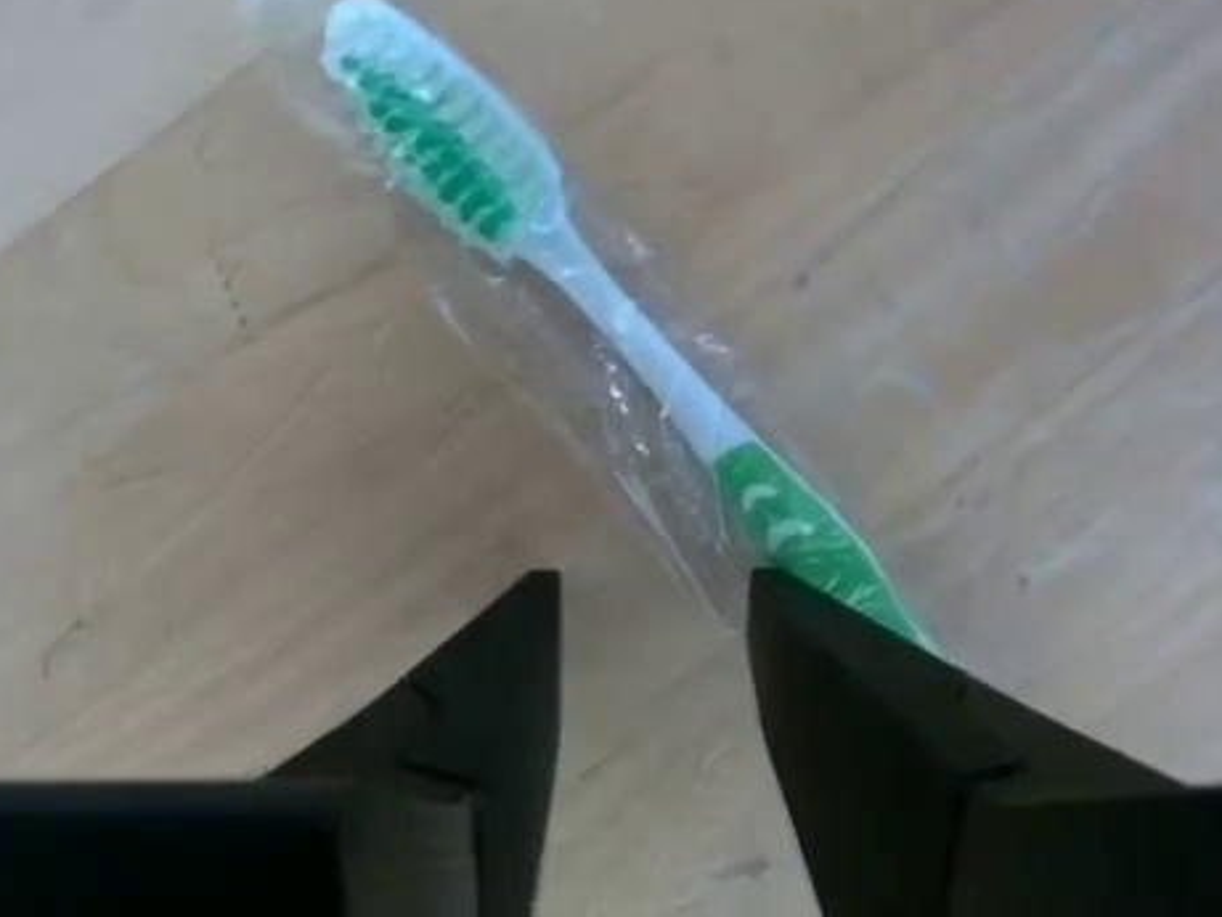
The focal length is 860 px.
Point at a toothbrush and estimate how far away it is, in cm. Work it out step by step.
Location: (467, 157)
Edge pixels: (329, 16), (900, 599)
Span in pixels = sqrt((900 - 329)**2 + (599 - 16)**2) = 816 px
Real span ~ 10.0 cm
Distance = focal length * real span / span in pixels = 860 * 10.0 / 816 = 10.5 cm
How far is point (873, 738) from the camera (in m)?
0.071
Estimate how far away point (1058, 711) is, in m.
0.124
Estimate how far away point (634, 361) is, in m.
0.104
